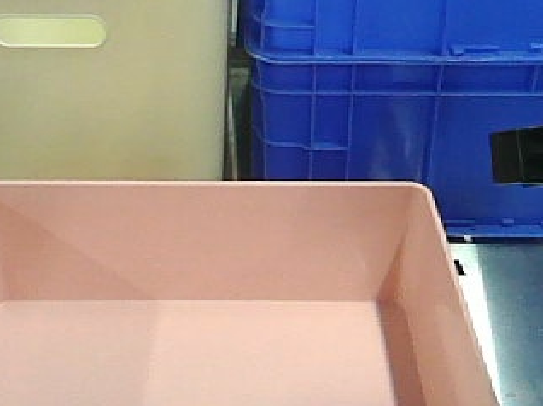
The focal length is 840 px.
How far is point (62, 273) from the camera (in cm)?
61.1
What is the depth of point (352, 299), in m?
0.616
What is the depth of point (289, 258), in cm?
60.4
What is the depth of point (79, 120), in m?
0.615
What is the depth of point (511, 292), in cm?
63.9
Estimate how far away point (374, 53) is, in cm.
61.2
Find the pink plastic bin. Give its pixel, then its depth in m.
(202, 335), 0.589 m
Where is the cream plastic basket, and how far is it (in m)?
(52, 24), 0.947 m
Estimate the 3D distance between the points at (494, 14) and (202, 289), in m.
0.291
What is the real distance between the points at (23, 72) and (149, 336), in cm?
20.6
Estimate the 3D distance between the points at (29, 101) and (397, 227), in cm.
27.8
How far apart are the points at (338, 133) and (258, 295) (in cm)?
13.7
